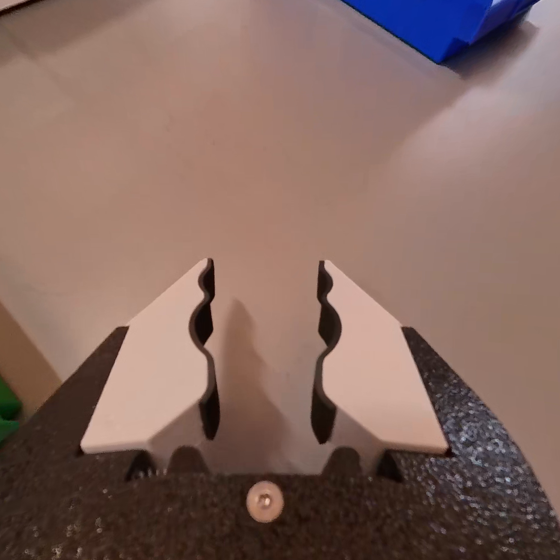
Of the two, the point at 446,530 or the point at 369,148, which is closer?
the point at 446,530

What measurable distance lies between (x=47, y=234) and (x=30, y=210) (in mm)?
24

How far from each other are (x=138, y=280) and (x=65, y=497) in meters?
0.152

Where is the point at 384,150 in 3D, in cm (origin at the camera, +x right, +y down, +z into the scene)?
(8.2, -10.3, 25.4)

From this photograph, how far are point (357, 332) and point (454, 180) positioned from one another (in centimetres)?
21.3

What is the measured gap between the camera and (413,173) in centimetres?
24.7

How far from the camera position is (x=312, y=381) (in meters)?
0.173

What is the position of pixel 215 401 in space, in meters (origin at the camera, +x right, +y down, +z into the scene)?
(-0.019, 0.036, 0.085)

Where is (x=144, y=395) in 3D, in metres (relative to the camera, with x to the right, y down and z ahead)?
(-0.033, 0.028, 0.069)

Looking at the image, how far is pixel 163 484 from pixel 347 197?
21.6cm

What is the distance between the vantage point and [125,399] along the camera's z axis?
0.068 metres

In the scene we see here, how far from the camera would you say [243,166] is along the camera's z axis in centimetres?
23.4

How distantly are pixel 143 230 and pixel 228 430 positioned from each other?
139 millimetres

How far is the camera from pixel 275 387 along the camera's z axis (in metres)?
0.169

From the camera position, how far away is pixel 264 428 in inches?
6.30

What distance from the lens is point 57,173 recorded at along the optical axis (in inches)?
8.45

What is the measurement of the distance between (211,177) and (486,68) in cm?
29.0

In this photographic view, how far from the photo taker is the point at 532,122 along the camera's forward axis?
28.3cm

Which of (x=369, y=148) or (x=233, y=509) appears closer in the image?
(x=233, y=509)

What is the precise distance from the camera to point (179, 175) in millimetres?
225
